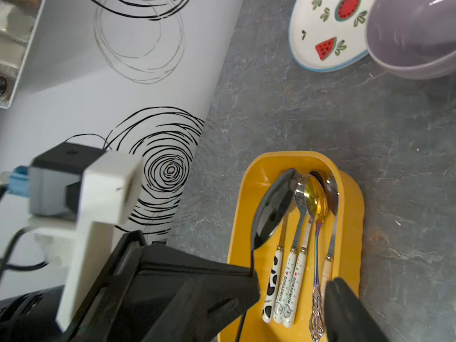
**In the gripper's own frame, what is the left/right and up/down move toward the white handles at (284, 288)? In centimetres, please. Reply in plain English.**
Aligning the claw with the white handles at (284, 288) in the tool frame takes 2.4 cm right and 21.2 cm down.

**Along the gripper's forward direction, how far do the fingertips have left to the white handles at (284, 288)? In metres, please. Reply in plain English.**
Depth-wise, along the approach, the white handles at (284, 288) lies in front of the fingers by 0.155 m.

